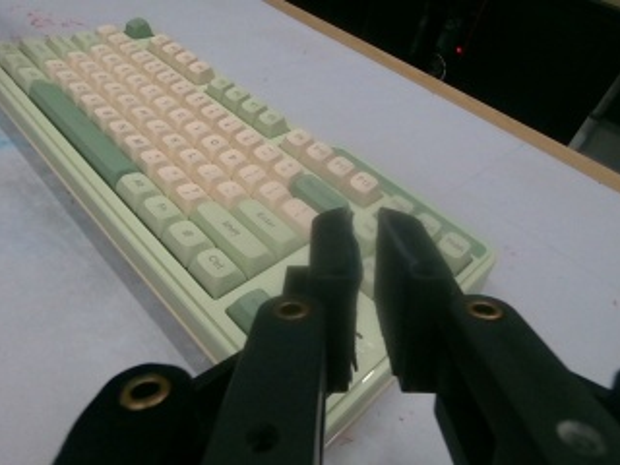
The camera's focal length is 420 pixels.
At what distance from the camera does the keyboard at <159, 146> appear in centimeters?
Relative to the camera, the keyboard at <159, 146> sits at a depth of 26.2 centimeters.
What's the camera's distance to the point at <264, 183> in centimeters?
The camera depth at the point at <264, 183> is 24.8 centimeters.
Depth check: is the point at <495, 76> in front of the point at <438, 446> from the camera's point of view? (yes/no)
No
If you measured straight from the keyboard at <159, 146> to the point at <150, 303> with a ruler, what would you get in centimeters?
Going straight from the keyboard at <159, 146> to the point at <150, 303> covers 10.3 centimeters.
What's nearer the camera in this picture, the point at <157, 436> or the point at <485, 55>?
In the comparison between the point at <157, 436> and the point at <485, 55>, the closer to the camera is the point at <157, 436>.
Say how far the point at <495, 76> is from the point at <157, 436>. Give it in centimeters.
The Euclidean distance from the point at <495, 76> to the point at <157, 436> measures 200.7 centimeters.
